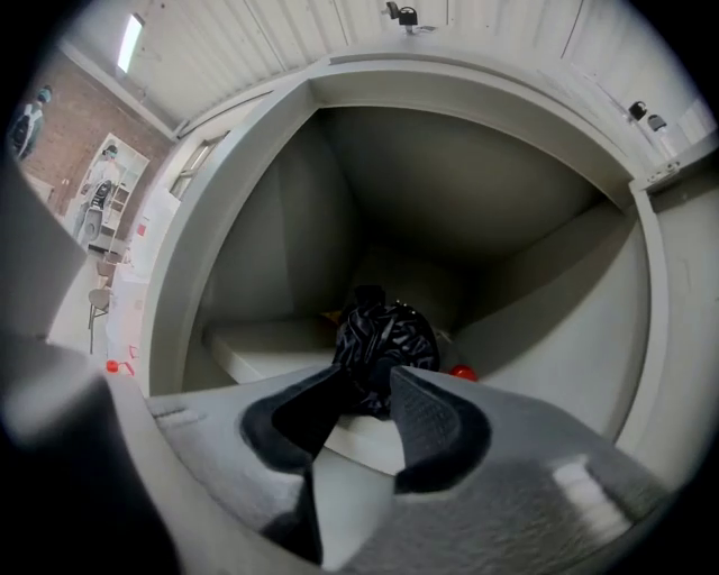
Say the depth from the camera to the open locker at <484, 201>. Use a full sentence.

From the look of it, the open locker at <484, 201> is 157 mm from the camera.

